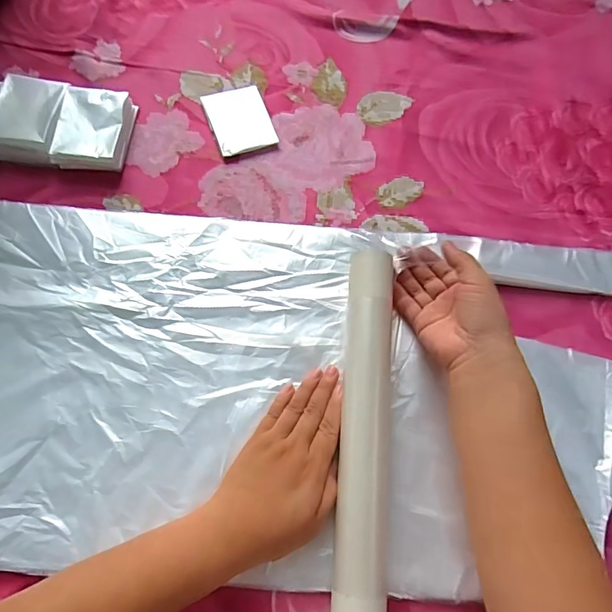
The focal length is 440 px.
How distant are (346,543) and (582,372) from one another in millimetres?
256

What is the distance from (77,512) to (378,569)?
0.778 feet

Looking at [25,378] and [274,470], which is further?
[25,378]

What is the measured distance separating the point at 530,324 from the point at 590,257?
9.7cm

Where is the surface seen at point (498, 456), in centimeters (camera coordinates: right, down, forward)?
(13.2, 10.3, 30.0)

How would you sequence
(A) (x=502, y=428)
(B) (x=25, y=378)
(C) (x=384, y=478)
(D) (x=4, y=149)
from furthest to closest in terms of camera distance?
(D) (x=4, y=149), (B) (x=25, y=378), (C) (x=384, y=478), (A) (x=502, y=428)

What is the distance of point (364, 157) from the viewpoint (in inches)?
18.60

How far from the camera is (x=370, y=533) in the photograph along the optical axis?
32.1cm

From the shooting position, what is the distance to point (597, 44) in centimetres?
53.1

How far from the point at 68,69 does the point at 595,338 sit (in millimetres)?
620

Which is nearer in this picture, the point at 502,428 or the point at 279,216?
the point at 502,428

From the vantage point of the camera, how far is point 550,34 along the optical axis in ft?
1.759

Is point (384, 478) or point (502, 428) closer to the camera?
point (502, 428)

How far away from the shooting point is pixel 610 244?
0.446 meters

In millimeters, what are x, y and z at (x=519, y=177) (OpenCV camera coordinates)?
(229, -138, 470)

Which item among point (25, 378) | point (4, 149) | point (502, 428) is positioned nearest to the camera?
point (502, 428)

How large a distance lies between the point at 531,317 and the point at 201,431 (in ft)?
1.052

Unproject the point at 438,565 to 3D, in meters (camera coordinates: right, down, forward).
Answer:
(0.103, 0.201, 0.338)

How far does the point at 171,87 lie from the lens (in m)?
0.493

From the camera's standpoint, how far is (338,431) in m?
0.354

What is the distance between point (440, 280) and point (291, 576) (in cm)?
27.8

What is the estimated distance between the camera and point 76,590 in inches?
10.17

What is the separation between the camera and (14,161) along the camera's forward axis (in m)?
0.452
